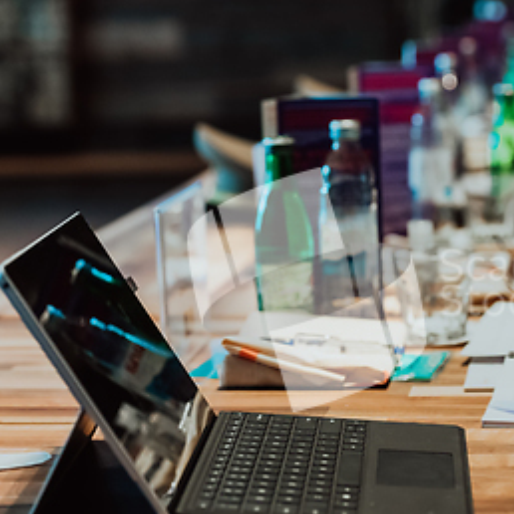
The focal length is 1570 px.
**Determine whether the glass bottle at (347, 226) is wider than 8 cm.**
no

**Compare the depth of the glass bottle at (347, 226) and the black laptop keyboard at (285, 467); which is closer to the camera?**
The black laptop keyboard, I think.

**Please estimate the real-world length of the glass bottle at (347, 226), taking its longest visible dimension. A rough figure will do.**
It's about 19 cm long.

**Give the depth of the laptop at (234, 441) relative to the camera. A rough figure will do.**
Approximately 118 cm.

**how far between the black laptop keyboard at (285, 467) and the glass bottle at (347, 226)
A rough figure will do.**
It's about 43 cm.

